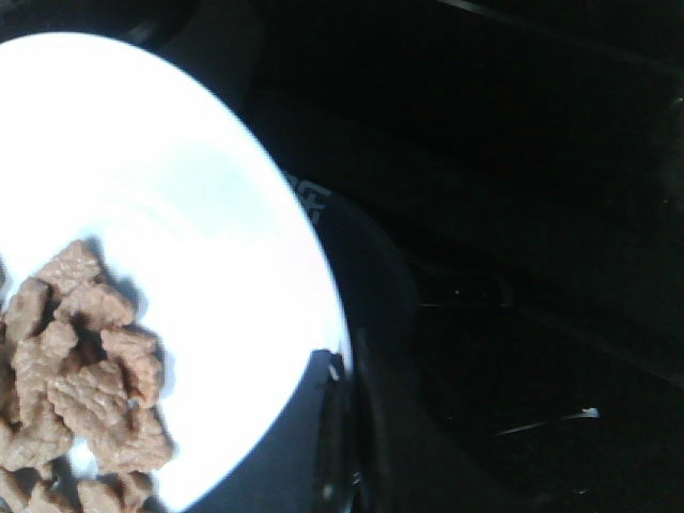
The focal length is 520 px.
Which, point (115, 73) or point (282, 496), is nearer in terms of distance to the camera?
point (282, 496)

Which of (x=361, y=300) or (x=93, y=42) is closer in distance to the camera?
(x=93, y=42)

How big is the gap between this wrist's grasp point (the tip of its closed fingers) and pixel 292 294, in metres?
0.027

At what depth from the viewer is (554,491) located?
0.594ft

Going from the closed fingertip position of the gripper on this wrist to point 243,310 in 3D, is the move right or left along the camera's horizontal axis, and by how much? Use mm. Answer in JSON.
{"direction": "left", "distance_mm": 28}

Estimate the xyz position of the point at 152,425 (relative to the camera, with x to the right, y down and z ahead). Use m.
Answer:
(-0.052, 0.051, 0.148)

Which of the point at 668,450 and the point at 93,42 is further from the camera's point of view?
the point at 668,450

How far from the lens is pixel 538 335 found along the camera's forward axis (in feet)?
0.615

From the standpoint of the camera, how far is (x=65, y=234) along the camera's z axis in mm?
156

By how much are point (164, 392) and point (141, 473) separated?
0.078ft

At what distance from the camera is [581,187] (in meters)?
0.189

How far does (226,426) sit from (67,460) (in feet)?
0.162

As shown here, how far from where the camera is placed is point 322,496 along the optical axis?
0.209 ft

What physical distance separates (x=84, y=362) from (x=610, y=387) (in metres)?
0.168

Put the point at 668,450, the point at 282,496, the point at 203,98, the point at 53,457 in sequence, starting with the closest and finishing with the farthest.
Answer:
the point at 282,496, the point at 203,98, the point at 53,457, the point at 668,450

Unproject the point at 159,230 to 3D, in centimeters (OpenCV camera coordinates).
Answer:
(-4.9, -0.4, 14.6)

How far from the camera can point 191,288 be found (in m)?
0.144

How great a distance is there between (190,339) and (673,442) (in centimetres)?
15.9

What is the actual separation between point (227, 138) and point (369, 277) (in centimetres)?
7.4

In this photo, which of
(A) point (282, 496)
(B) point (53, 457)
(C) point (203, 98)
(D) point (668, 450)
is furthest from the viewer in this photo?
(D) point (668, 450)

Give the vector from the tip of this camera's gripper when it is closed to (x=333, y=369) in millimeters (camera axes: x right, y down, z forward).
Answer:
(-4, -8, -16)

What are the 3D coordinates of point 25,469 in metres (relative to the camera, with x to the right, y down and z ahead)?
(-0.089, 0.064, 0.151)

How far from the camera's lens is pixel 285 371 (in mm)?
132

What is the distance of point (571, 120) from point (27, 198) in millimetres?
181

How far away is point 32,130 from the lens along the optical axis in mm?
144

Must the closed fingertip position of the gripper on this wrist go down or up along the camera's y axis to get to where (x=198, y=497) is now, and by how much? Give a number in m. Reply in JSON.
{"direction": "down", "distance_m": 0.037}

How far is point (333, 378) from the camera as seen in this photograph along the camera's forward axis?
97 mm
